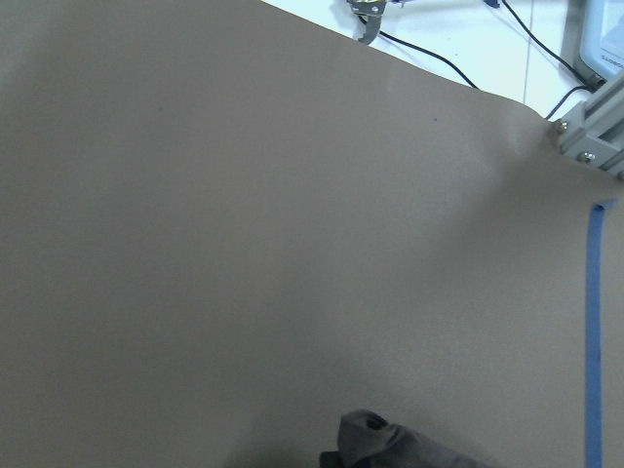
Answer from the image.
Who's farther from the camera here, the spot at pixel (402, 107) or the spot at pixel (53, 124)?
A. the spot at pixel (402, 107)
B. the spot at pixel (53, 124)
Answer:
A. the spot at pixel (402, 107)
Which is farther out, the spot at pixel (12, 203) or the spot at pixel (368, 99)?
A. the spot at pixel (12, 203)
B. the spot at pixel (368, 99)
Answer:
B. the spot at pixel (368, 99)
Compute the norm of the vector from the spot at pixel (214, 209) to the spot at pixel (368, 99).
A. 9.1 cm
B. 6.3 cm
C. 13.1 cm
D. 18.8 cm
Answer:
C. 13.1 cm
